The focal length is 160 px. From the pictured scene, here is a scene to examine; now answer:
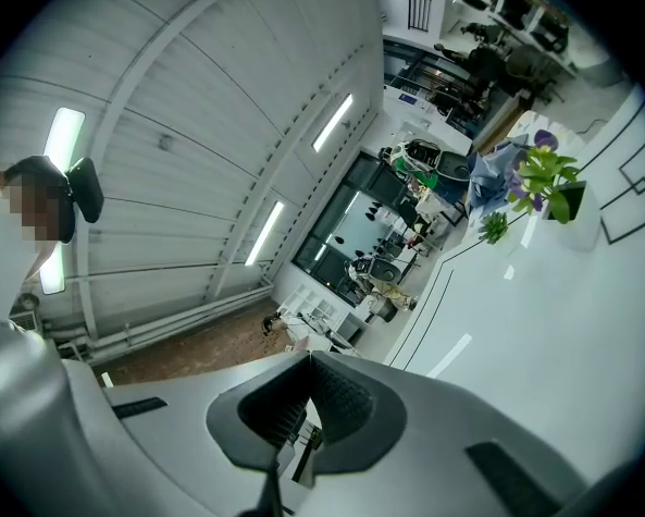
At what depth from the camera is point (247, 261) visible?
8.382 feet

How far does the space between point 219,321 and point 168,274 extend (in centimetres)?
130.8

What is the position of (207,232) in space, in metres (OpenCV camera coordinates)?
(-1.573, -0.383, 1.950)

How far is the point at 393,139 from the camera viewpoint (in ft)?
10.376

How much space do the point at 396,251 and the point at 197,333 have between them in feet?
13.588

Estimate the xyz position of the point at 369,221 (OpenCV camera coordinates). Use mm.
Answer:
(1145, -911, 3932)

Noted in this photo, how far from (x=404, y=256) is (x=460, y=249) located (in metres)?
3.162

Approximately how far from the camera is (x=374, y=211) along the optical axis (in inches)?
151.57

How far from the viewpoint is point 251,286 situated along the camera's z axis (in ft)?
13.003

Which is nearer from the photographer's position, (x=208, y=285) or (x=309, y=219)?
(x=208, y=285)

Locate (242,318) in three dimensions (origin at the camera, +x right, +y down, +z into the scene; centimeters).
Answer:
(-162.2, 119.7, 295.1)

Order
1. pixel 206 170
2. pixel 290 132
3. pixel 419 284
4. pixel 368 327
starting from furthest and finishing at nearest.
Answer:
1. pixel 368 327
2. pixel 419 284
3. pixel 290 132
4. pixel 206 170

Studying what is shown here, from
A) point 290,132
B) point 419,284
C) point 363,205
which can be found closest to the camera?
point 290,132

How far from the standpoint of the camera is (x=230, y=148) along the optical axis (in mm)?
1540

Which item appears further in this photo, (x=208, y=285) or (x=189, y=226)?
(x=208, y=285)

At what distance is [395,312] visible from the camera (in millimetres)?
2481

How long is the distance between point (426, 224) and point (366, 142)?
255.1 centimetres

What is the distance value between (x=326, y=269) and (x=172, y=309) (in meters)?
3.369

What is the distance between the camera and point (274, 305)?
3.997m

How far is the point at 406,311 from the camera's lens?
2239 mm

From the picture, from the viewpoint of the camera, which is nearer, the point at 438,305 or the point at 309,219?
the point at 438,305

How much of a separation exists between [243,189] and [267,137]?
0.785 meters

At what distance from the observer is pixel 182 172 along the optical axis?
123.1 centimetres
